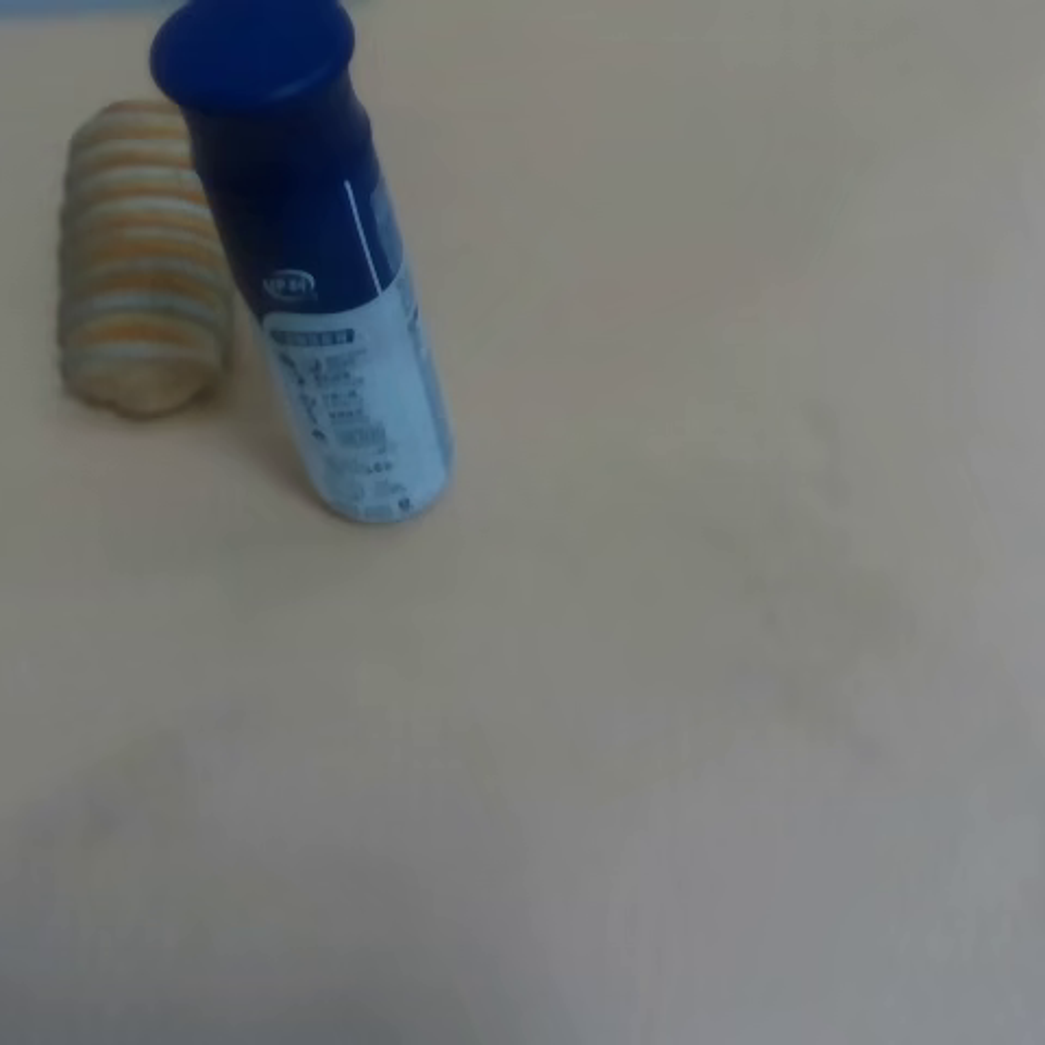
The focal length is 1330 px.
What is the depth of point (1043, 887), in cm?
37.7
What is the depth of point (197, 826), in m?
0.394
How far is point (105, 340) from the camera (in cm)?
45.9
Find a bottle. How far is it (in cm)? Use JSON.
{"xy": [255, 70], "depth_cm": 31.3}
